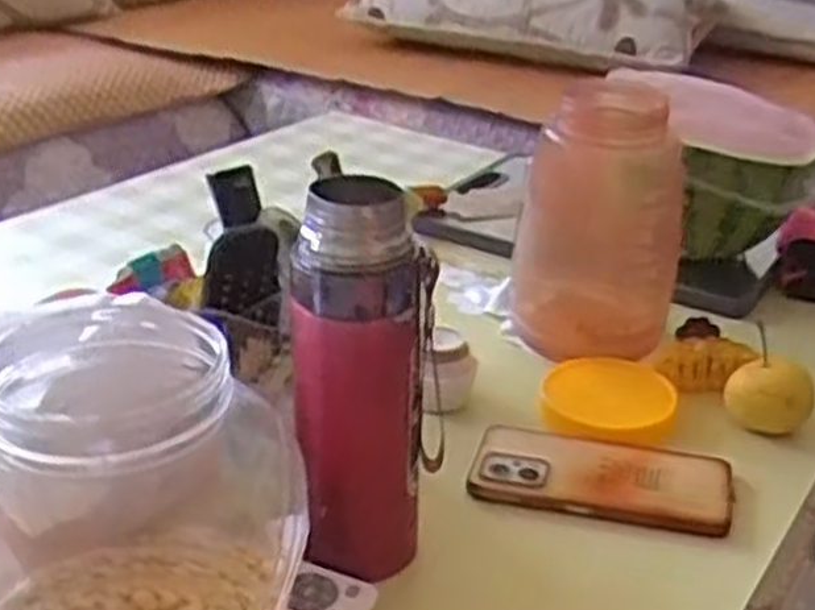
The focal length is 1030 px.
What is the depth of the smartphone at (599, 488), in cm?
65.3
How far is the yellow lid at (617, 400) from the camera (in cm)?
72.2
